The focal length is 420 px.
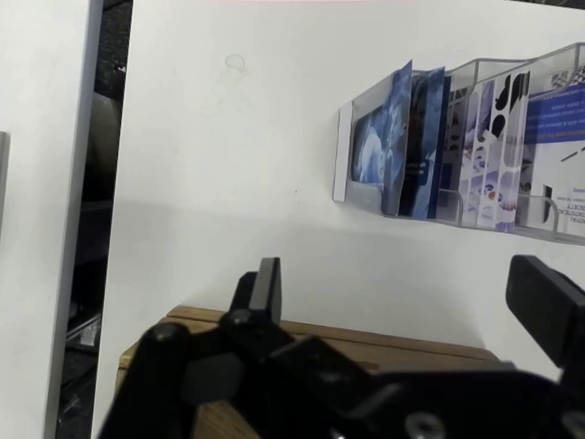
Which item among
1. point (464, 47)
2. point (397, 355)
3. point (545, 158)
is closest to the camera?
point (545, 158)

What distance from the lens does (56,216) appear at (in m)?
0.465

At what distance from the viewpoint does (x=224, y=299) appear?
0.475 metres

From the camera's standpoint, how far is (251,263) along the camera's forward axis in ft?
1.541

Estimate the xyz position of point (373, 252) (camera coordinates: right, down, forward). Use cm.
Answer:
(9.1, 3.6, 46.0)

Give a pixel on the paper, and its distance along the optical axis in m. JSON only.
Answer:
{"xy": [398, 137], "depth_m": 0.293}

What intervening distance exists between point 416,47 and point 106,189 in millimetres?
404

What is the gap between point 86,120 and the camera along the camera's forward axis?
469mm

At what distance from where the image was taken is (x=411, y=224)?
0.455m

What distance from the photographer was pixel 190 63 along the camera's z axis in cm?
45.6

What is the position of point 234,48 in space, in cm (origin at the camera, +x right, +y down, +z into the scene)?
(-6.1, -18.4, 45.2)

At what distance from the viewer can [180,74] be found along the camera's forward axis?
0.458m

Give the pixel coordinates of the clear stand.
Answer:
[538, 218]

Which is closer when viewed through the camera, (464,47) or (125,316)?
(464,47)

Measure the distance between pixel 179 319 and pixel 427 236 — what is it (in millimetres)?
278

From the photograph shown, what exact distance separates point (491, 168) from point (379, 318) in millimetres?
232

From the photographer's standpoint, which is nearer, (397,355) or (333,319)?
(397,355)

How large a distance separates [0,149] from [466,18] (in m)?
0.514

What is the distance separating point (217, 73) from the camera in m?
0.455
